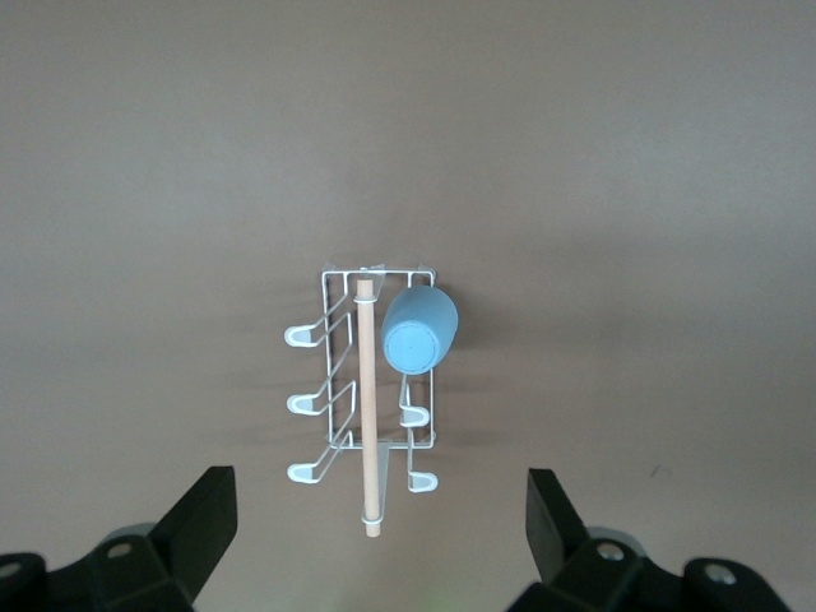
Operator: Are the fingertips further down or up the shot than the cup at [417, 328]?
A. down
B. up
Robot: A
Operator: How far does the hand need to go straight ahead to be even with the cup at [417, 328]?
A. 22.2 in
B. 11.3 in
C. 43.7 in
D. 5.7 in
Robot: B
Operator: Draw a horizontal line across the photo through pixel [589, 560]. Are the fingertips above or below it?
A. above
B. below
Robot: A
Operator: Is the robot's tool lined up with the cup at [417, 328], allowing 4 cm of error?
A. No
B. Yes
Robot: B
